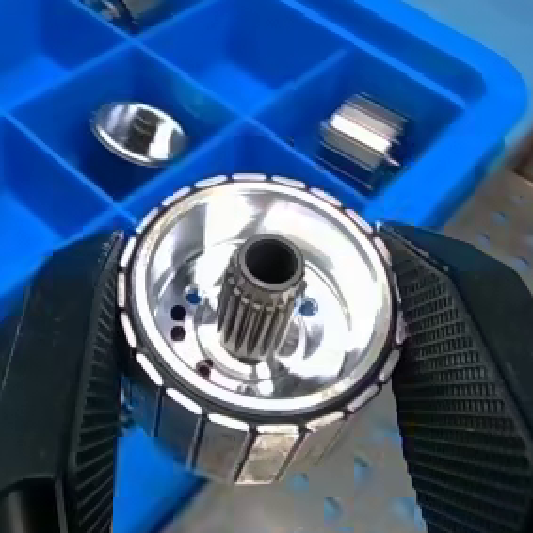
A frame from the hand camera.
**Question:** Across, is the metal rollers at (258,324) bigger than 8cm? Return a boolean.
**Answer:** false

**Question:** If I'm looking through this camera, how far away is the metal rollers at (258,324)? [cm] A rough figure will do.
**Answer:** 8cm

